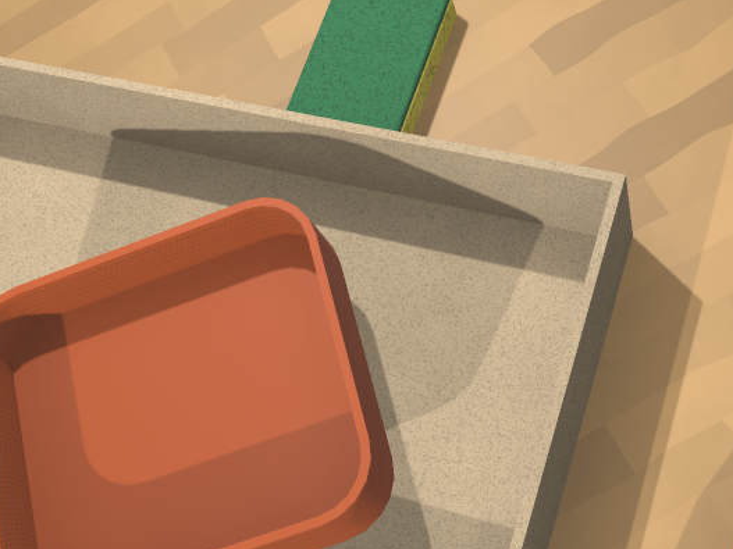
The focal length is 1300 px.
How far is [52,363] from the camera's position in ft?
2.249

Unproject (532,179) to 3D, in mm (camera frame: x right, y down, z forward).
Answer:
(81, -46, 637)

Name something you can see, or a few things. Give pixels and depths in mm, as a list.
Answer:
- tray [175,414]: 654 mm
- sponge [376,52]: 724 mm

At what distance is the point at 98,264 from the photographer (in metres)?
0.657

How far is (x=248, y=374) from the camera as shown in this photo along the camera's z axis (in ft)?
2.133

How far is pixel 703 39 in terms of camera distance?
2.326ft

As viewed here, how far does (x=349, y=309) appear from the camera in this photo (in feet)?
2.106

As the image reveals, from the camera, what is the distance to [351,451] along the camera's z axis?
620 mm

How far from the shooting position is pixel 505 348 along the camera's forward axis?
0.668 meters

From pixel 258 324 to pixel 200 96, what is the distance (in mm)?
124

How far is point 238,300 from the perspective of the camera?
0.667 meters

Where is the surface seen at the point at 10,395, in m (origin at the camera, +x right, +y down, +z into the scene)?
(-0.184, 0.063, 0.679)
